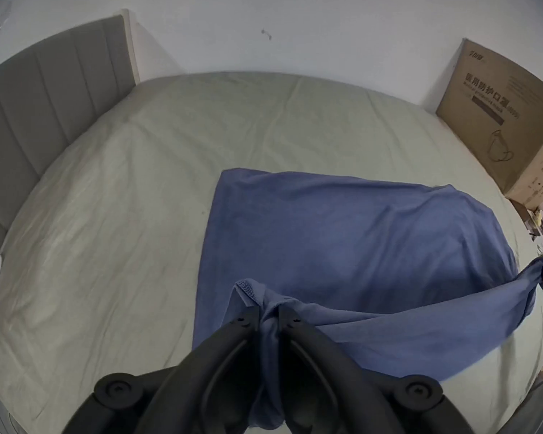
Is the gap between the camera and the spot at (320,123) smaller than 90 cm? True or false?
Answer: true
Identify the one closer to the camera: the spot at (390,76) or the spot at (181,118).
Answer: It looks like the spot at (181,118) is nearer.
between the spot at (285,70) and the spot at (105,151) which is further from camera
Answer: Looks like the spot at (285,70).
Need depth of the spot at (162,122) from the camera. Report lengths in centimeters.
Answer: About 41.1 cm.
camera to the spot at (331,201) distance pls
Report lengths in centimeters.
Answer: It's 29.2 cm away.
